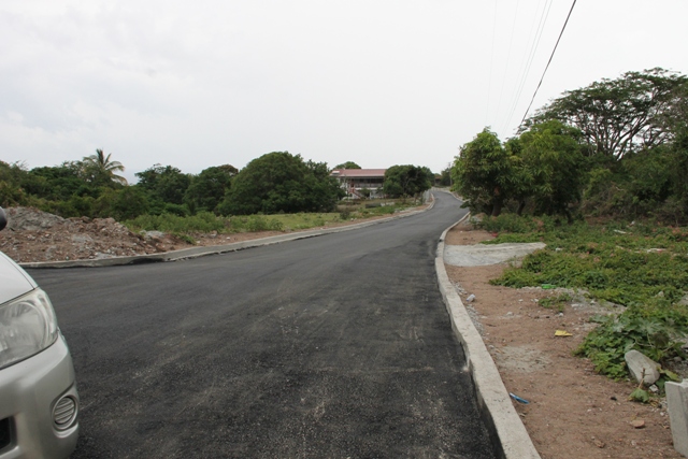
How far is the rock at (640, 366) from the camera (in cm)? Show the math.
Endpoints: (624, 355), (658, 379)
Physical size: about 32.0 cm
Size in pixels = sqrt((658 - 624)^2 + (379 - 355)^2) = 42 px
Focal length: about 440 px
Depth = focal length * physical size / size in pixels = 440 * 32.0 / 42 = 335.2 cm
